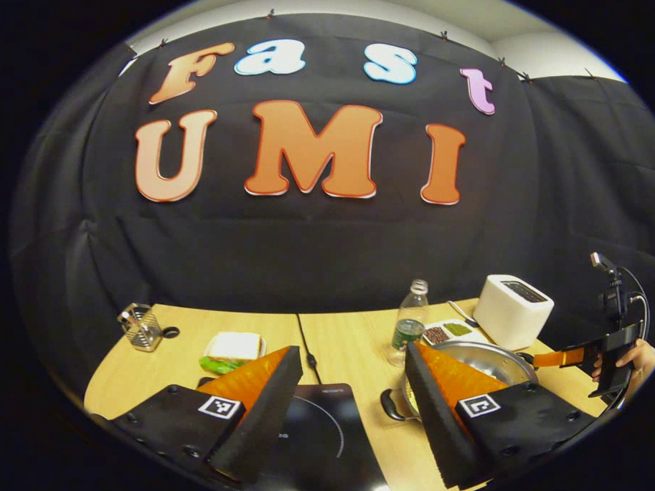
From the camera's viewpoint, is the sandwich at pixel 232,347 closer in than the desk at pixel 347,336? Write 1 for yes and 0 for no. 1
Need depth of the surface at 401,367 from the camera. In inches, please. 16.5in
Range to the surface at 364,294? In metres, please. 0.701m
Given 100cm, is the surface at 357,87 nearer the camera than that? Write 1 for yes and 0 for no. 1
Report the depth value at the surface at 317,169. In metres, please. 0.583m
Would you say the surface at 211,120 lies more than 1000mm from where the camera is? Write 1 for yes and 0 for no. 0
